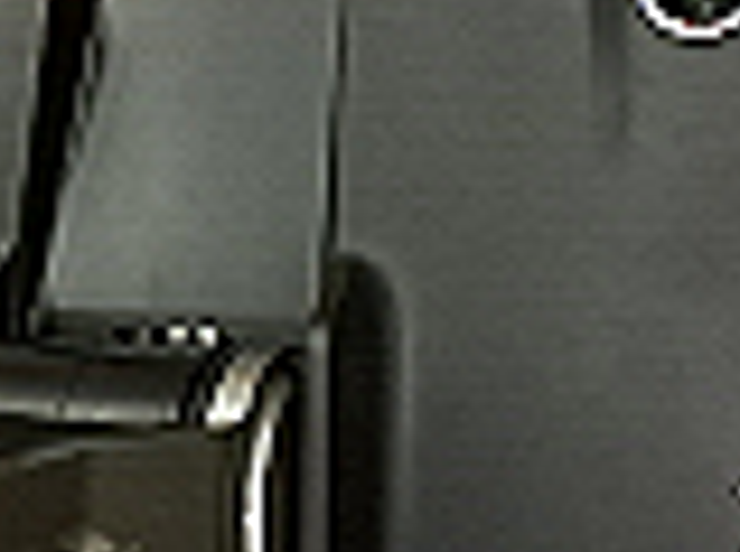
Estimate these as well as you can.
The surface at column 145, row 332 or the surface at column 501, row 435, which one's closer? surface at column 501, row 435
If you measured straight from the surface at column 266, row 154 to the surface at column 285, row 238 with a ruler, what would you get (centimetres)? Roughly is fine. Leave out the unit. 5
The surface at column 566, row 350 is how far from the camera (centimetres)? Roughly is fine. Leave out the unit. 41
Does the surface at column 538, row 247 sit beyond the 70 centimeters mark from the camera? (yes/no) no
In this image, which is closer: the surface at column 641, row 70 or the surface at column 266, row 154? surface at column 641, row 70
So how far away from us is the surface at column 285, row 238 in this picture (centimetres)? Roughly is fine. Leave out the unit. 47
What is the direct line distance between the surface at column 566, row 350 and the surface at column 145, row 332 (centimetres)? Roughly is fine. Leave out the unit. 22
